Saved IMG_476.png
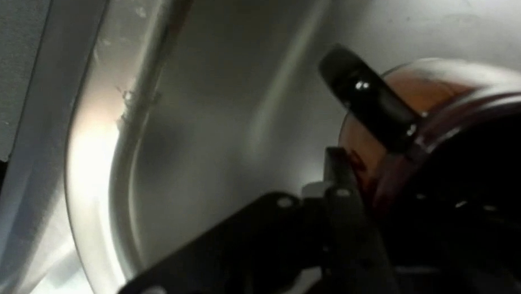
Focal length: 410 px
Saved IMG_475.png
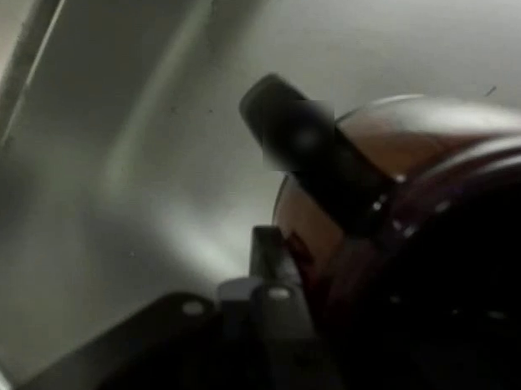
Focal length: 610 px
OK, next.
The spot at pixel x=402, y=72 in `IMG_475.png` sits 31.6 cm from the camera.
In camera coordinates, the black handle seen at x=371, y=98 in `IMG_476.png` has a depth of 13.5 cm.
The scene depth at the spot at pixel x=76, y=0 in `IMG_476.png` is 18.3 cm.
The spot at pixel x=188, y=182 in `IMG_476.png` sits 23.8 cm from the camera.
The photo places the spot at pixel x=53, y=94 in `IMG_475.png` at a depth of 26.5 cm.
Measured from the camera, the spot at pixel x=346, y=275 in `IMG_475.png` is 13.8 cm away.
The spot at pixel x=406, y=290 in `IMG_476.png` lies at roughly 9.1 cm from the camera.
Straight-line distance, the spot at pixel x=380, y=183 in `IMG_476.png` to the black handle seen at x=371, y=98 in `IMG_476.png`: 2.9 cm.
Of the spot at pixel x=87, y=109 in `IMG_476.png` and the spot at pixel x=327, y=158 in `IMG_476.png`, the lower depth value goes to the spot at pixel x=327, y=158 in `IMG_476.png`.
